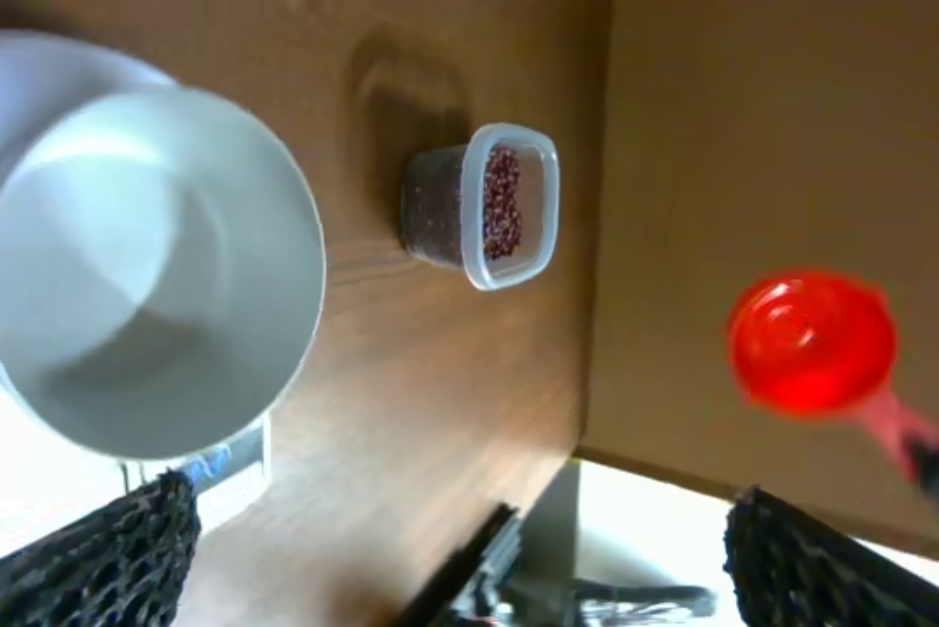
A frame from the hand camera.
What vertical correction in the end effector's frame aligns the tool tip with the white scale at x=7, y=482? Move the gripper 2.6 in down.
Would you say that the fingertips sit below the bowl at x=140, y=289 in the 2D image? Yes.
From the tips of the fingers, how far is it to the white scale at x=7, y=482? Close to 7.6 in.
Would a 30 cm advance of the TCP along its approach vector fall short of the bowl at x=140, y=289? no
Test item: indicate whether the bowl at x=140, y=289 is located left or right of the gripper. Left.
